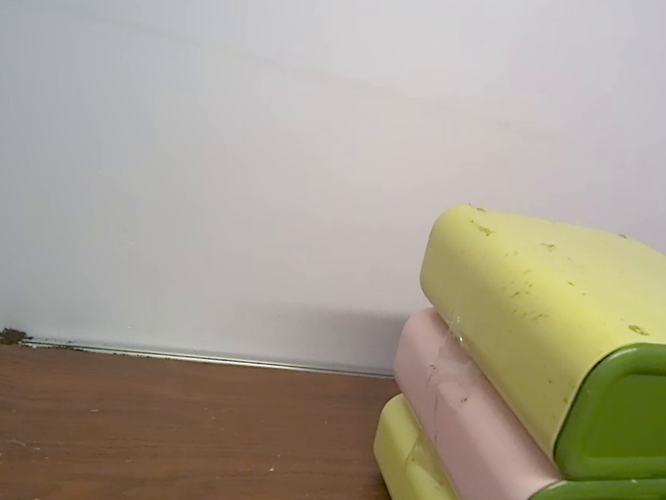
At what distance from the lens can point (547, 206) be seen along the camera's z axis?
63.4 cm

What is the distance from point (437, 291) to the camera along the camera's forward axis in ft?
1.201

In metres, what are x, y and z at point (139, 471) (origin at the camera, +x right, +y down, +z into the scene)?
(-0.147, 0.161, 0.409)

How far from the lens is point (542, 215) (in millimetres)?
636

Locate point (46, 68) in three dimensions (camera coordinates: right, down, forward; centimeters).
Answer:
(-24.7, -14.3, 52.4)

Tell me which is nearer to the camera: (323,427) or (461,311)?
(461,311)

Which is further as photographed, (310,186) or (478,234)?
(310,186)

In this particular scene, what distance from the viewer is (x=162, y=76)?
0.537 metres

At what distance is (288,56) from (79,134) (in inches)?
8.13

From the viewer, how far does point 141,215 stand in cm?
57.2

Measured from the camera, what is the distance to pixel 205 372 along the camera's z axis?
0.554 m

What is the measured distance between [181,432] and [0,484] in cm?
13.1

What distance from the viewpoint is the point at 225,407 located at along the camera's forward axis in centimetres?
50.6

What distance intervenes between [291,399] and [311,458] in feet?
0.285

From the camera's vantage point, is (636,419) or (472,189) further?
(472,189)

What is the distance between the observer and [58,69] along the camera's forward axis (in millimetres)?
525

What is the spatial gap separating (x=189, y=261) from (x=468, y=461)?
38.9 centimetres
